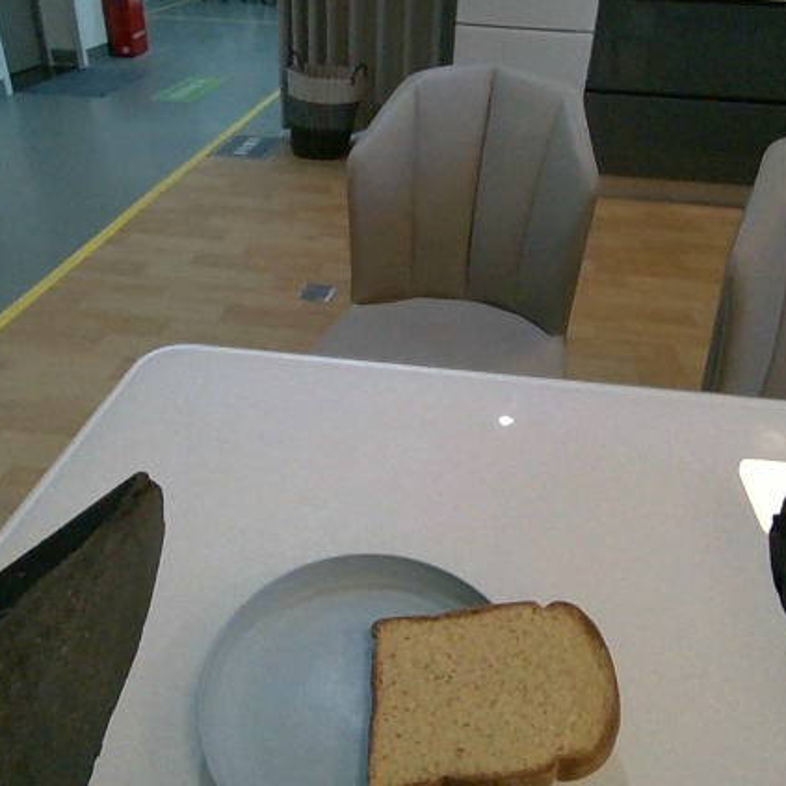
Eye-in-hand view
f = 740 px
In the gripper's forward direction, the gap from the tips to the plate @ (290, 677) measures 8.5 in.
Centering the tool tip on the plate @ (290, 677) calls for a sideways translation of 2.9 in left.
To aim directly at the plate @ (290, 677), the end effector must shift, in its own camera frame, down.
